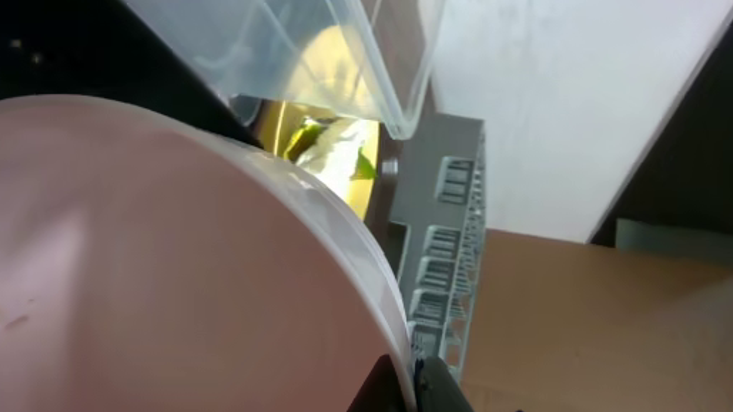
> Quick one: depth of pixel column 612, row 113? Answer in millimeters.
Close to 680 millimeters.
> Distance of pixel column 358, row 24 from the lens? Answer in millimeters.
It's roughly 139 millimeters from the lens.
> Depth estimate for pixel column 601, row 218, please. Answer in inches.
About 41.1 inches from the camera.
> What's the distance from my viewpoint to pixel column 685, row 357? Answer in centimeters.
It's roughly 104.7 centimeters from the lens.
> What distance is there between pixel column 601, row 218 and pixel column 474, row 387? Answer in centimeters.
It's about 51.1 centimeters.
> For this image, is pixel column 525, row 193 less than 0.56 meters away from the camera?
no
